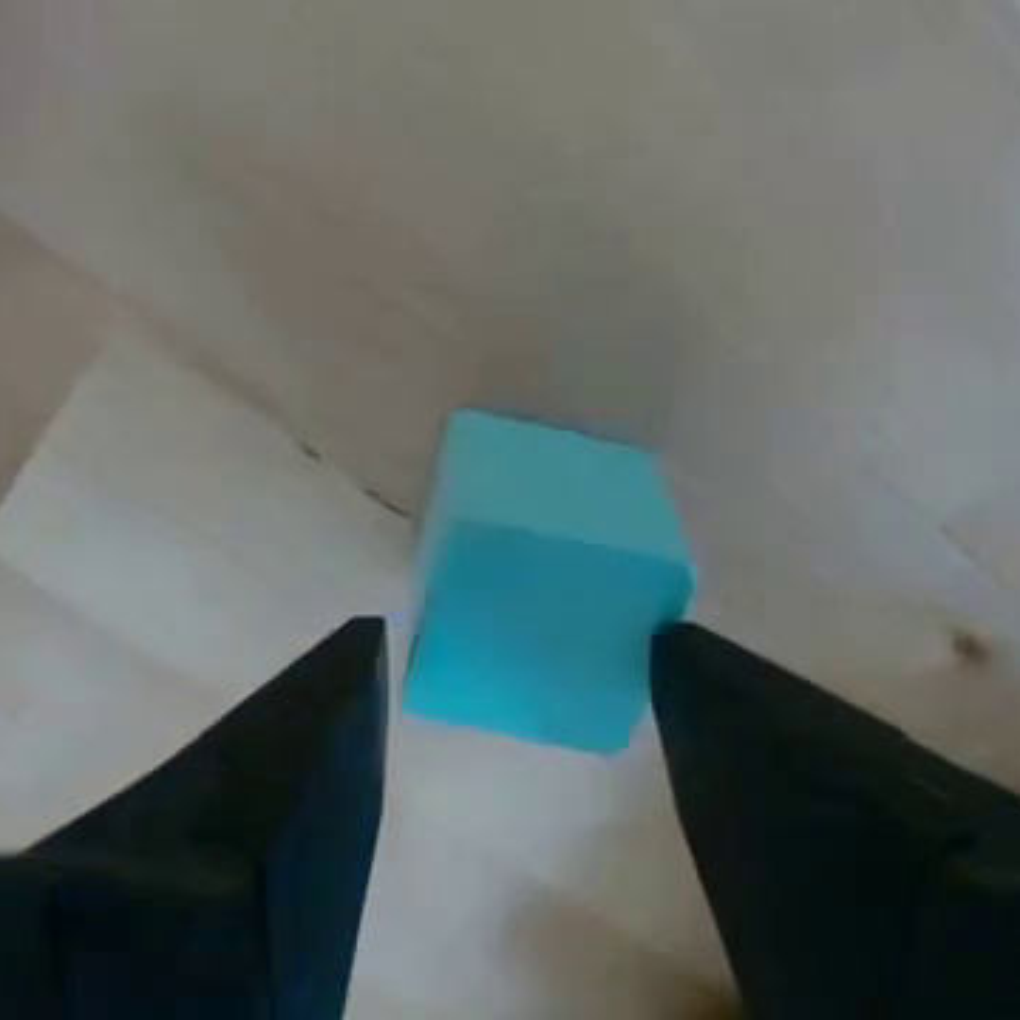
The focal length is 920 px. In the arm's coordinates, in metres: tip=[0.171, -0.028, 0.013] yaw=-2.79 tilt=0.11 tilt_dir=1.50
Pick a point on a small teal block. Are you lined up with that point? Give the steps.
Small teal block: pixel (539, 582)
Spot straight below the gripper: (536, 660)
Error right in the image ≈ 0.000 m
Error up in the image ≈ 0.012 m
Image right, in the arm's axes = (cos(yaw), sin(yaw)) = (cos(-2.79), sin(-2.79)) = (-0.939, -0.344)
Image up, in the arm's axes = (-sin(yaw), cos(yaw)) = (0.344, -0.939)
Move = error right · image right + error up · image up = 0.000 · (-0.939, -0.344) + 0.012 · (0.344, -0.939) = (0.004, -0.011) m
Target = tip + move = (0.171, -0.028) + (0.004, -0.011) = (0.175, -0.039) m
Length of the move = √(0.004² + (-0.011)²) = 0.012 m
Lined up (within 0.02 m)? 0.012 < 0.02, so yes
